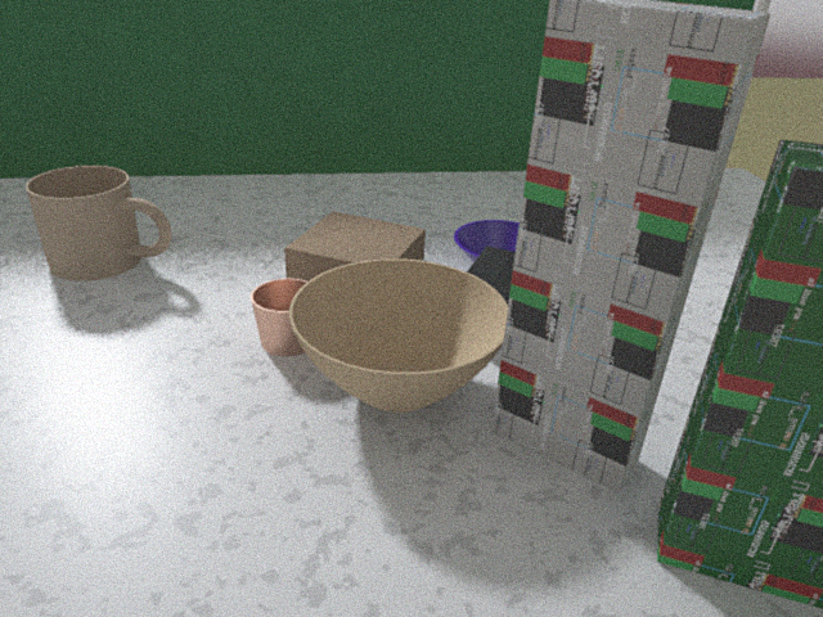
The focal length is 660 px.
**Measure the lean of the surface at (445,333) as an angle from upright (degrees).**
39 deg

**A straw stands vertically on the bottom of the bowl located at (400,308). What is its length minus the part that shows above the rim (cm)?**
6.0 centimetres

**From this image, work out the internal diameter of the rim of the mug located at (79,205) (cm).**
7.4 centimetres

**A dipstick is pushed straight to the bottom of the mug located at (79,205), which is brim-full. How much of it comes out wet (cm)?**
6.6 centimetres

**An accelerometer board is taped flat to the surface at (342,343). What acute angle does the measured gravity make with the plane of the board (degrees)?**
40 deg

